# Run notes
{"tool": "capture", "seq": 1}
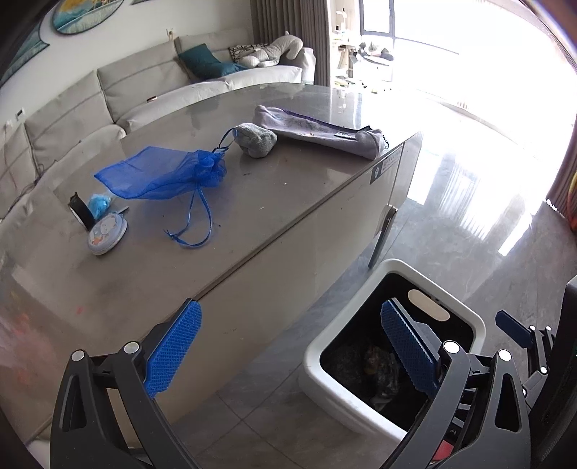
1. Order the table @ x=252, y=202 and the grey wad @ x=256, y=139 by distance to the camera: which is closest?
The table, I think.
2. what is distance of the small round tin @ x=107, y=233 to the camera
7.2 inches or so.
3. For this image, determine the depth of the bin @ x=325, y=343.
I'd estimate 9.5 inches.
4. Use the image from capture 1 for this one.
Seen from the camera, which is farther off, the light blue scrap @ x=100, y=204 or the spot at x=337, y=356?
My answer is the spot at x=337, y=356.
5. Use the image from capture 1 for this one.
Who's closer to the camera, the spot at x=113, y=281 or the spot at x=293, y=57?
The spot at x=113, y=281 is in front.
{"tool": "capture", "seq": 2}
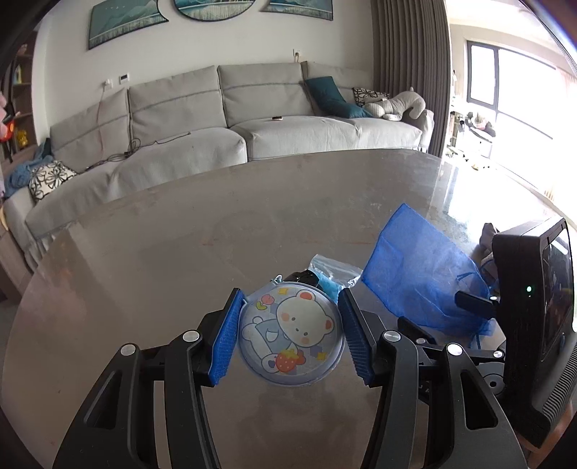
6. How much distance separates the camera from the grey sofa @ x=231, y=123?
Estimated at 58.4 inches.
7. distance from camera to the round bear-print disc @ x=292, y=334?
Somewhere near 3.9 inches.
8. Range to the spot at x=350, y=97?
The depth is 68.7 inches.
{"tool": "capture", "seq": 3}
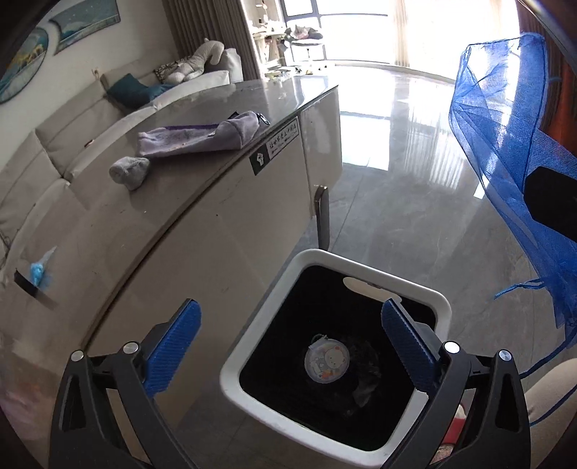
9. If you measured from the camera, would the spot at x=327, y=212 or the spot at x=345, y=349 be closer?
It's the spot at x=345, y=349.
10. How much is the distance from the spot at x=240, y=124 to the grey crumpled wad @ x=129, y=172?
I'd say 5.8 inches.
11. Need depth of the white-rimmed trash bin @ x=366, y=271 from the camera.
The camera is 9.9 inches from the white-rimmed trash bin @ x=366, y=271.
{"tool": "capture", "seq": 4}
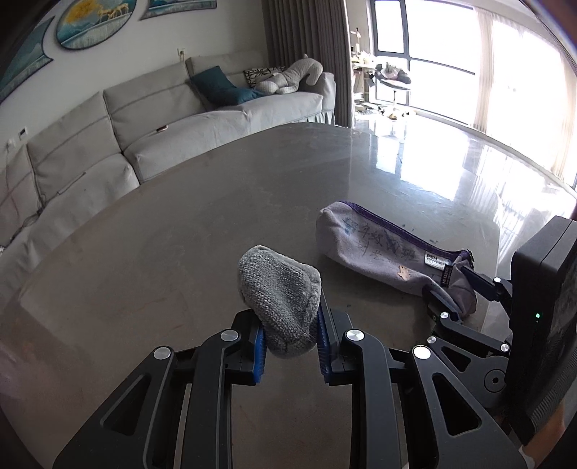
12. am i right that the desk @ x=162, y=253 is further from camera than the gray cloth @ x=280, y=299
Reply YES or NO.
YES
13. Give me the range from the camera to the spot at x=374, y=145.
About 19.6 inches from the camera.
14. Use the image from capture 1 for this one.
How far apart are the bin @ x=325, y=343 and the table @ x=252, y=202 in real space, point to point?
7.0 inches
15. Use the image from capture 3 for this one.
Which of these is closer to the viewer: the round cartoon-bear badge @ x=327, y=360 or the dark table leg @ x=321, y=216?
Should be the round cartoon-bear badge.
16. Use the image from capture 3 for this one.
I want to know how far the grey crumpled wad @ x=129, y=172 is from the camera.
Looks like 8.2 inches.
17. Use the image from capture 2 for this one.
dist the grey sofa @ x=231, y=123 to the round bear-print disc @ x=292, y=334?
The distance is about 68.3 inches.
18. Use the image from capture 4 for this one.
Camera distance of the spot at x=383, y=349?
2.6 inches.
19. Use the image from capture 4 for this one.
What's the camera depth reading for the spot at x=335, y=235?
Looks like 8.5 inches.
